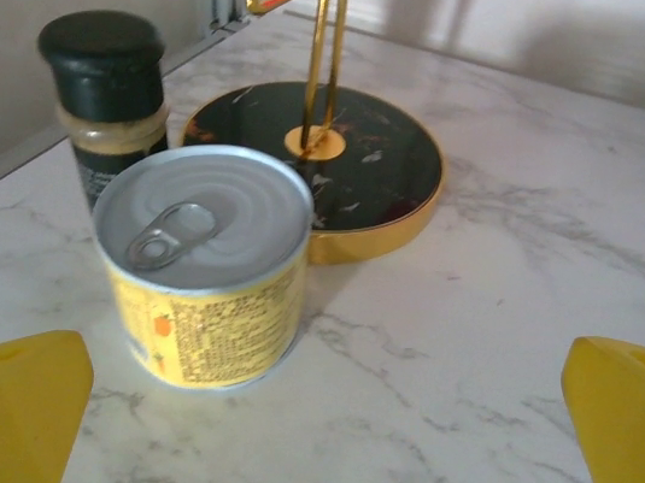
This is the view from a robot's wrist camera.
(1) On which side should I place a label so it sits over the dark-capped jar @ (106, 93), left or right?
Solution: left
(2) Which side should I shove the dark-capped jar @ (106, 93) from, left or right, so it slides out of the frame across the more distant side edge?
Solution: left
